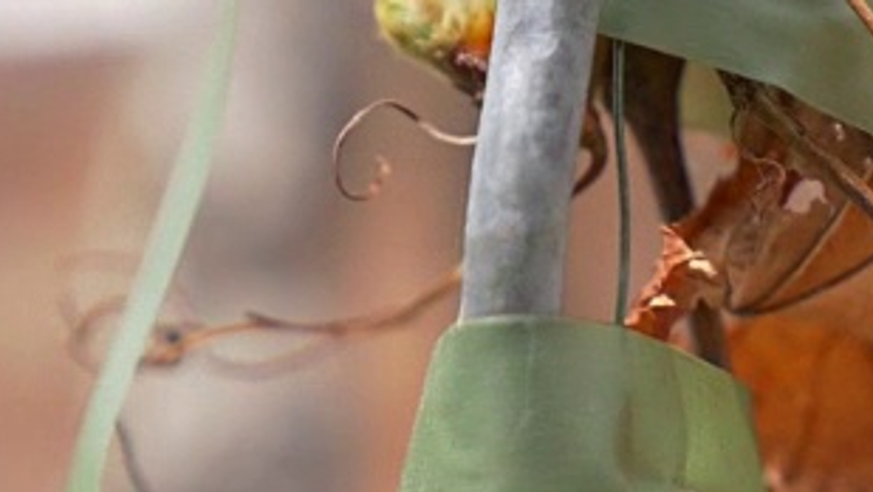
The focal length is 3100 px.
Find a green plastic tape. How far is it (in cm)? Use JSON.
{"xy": [589, 434], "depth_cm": 25.5}
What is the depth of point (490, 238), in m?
0.25
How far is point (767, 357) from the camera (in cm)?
36.6
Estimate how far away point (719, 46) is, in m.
0.27
